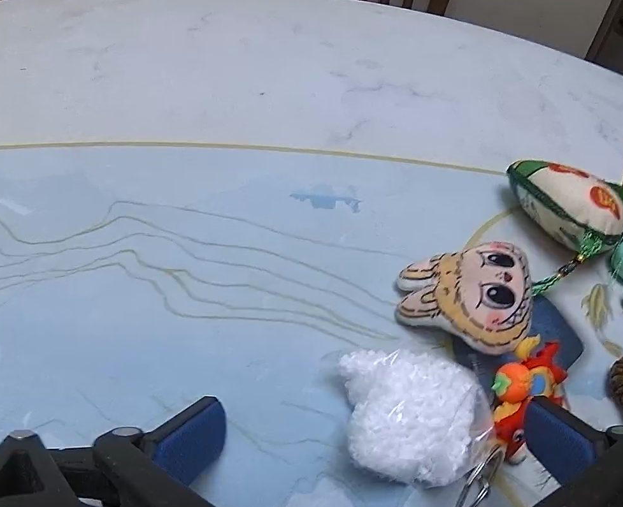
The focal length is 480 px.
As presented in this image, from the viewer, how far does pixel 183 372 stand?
17.1cm

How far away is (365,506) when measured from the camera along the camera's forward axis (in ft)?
0.472

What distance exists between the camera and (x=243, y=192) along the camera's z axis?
9.51 inches

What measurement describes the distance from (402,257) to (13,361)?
181mm

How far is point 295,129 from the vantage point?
287 millimetres

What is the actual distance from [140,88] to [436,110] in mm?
212

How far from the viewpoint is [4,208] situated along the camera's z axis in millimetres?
215

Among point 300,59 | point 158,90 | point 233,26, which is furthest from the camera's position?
point 233,26

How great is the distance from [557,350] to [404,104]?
0.214 m

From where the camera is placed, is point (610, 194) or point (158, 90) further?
point (158, 90)

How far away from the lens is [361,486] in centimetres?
14.9

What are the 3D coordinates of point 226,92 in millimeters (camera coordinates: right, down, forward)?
(-59, -109, 308)

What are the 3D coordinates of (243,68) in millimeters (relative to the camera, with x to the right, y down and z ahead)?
(-53, -137, 334)

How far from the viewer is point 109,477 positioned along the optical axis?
0.265 ft

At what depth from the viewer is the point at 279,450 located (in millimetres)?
155

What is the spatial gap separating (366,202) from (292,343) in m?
0.096

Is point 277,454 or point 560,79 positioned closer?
point 277,454

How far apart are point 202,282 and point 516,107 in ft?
0.997

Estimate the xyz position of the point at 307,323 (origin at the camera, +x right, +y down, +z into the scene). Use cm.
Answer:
(-0.2, 2.8, 19.3)

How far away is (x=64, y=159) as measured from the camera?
0.246 m

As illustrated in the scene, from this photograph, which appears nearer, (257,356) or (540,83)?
(257,356)

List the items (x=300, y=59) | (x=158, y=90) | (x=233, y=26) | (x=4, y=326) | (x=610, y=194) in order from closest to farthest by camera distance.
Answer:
(x=4, y=326) < (x=610, y=194) < (x=158, y=90) < (x=300, y=59) < (x=233, y=26)

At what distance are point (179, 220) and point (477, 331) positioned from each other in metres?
0.144
